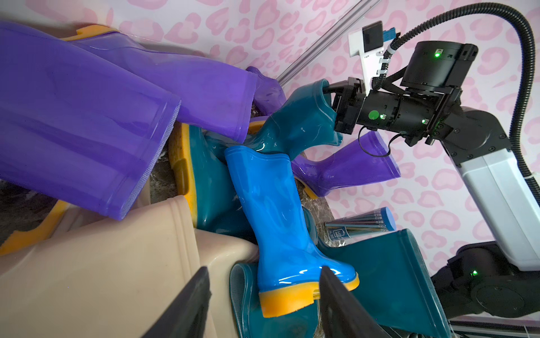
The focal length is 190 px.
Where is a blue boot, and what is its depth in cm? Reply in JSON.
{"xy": [291, 261], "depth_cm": 27.7}
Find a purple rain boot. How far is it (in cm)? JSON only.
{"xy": [349, 168], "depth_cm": 50.2}
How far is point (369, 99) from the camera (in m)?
0.31
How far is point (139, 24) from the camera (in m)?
0.34
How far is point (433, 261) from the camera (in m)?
0.67
